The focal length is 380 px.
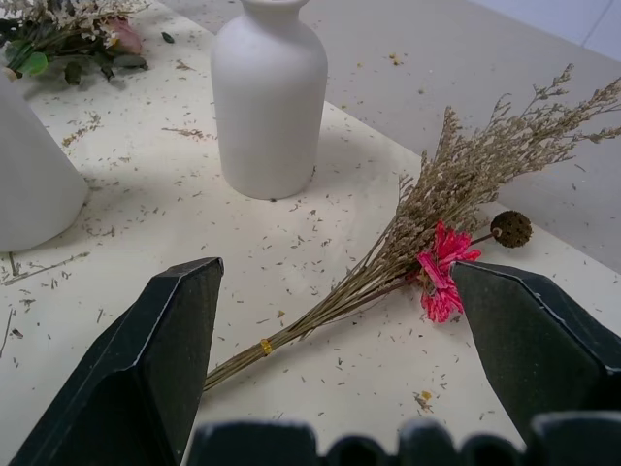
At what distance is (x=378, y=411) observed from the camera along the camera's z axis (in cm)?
21.3

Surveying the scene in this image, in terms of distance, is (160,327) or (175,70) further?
(175,70)

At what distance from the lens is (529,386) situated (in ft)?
0.244

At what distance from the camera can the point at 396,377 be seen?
226mm

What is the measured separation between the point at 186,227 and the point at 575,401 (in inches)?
9.82

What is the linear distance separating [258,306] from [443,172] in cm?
14.5

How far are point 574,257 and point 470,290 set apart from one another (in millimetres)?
263

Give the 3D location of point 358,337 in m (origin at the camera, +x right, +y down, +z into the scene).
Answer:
(0.032, 0.065, 0.238)

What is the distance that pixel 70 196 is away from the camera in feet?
0.825

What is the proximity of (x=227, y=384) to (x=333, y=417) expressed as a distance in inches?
2.38

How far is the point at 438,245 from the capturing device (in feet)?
0.728

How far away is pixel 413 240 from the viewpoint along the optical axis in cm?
22.9

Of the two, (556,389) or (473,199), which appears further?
(473,199)

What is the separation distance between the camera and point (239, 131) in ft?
0.832

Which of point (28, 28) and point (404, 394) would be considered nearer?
point (404, 394)

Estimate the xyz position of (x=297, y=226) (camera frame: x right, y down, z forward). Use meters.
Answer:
(-0.007, -0.004, 0.287)

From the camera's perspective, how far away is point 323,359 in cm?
22.7

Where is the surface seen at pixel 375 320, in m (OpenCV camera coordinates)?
(0.044, 0.057, 0.247)

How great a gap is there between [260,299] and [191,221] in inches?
3.15

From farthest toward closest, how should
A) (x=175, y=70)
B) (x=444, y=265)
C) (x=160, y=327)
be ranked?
(x=175, y=70) → (x=444, y=265) → (x=160, y=327)

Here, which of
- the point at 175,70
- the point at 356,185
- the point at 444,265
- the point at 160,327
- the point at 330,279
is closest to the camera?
the point at 160,327

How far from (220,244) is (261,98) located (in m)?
0.102

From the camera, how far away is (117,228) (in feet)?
0.875
